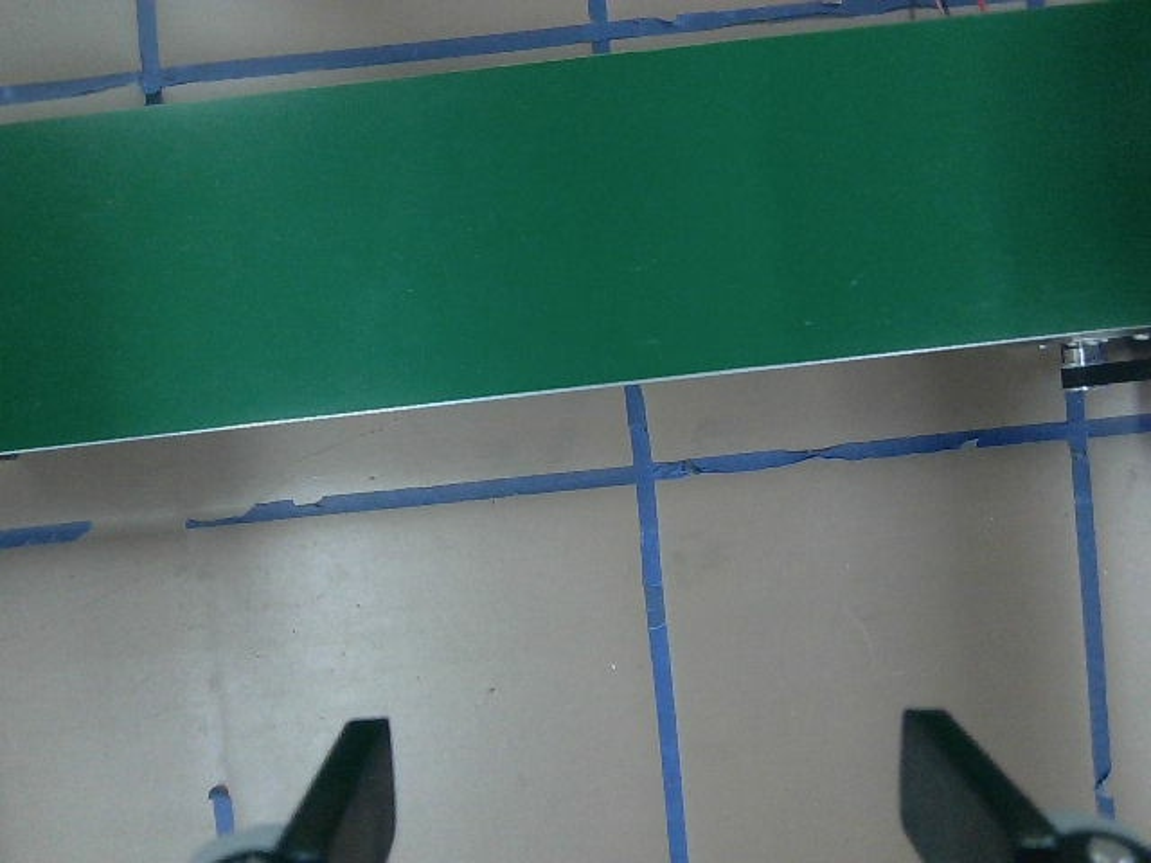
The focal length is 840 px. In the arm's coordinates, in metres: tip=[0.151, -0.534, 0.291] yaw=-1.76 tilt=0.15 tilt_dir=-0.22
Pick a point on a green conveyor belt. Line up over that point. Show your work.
Green conveyor belt: pixel (576, 236)
Going straight down, the gripper lands at: (601, 560)
Gap right in the picture ~ -0.011 m
Gap up in the picture ~ 0.157 m
Picture right, in the arm's axes = (cos(yaw), sin(yaw)) = (cos(-1.76), sin(-1.76)) = (-0.188, -0.982)
Picture up, in the arm's axes = (-sin(yaw), cos(yaw)) = (0.982, -0.188)
Move = gap right * picture right + gap up * picture up = -0.011 * (-0.188, -0.982) + 0.157 * (0.982, -0.188) = (0.156, -0.019) m
Target = tip + move = (0.151, -0.534) + (0.156, -0.019) = (0.307, -0.553) m
Distance to move = sqrt(0.156**2 + (-0.019)**2) = 0.157 m
Lined up already (within 0.02 m)? 0.157 >= 0.02, so no
